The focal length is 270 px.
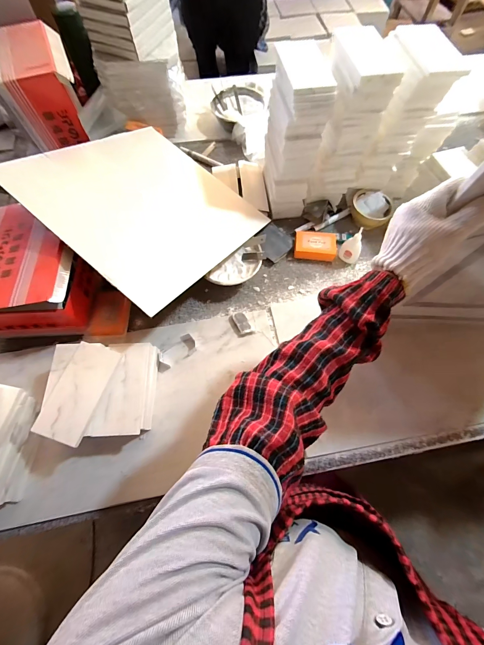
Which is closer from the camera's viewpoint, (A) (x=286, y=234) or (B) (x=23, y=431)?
(B) (x=23, y=431)

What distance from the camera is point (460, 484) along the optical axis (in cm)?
107.7

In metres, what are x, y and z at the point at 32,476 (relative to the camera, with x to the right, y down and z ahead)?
(-0.360, 0.264, 0.469)

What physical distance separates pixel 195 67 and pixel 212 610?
212.7 centimetres

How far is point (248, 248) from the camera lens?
620mm

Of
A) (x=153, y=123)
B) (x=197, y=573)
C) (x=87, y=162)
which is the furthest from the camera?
(x=153, y=123)

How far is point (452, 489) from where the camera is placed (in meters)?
1.081

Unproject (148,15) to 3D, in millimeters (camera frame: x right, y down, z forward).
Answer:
(-203, -666, 591)

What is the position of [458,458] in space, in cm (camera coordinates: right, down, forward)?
(86.2, 54.1, 108.8)

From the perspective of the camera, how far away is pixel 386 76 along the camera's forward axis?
451 millimetres

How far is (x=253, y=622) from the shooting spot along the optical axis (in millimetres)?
149

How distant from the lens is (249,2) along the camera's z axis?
1.197 meters

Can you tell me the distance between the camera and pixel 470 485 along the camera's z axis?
3.496 feet

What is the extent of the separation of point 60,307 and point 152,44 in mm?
643

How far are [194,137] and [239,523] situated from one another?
921mm

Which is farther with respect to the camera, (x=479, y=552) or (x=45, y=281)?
(x=479, y=552)

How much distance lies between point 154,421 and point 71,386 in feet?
0.496

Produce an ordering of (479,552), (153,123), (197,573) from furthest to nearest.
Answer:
(479,552)
(153,123)
(197,573)

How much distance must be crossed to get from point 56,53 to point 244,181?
1.440ft

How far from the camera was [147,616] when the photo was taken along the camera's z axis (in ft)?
0.448

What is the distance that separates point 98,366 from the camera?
45.4 cm

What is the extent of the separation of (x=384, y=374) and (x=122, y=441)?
1.689 feet

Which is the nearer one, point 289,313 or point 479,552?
point 289,313
